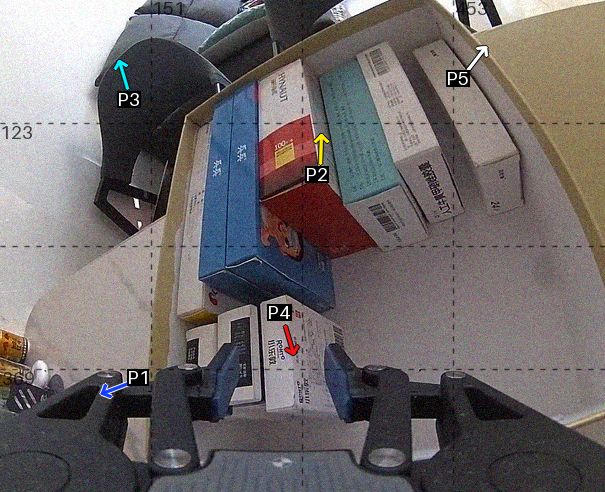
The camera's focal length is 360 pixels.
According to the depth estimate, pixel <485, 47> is 26.4 cm from the camera.
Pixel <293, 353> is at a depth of 20.1 cm.
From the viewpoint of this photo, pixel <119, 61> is 87.4 cm away.
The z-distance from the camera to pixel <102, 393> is 7.6 cm.
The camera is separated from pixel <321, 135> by 24.6 cm.
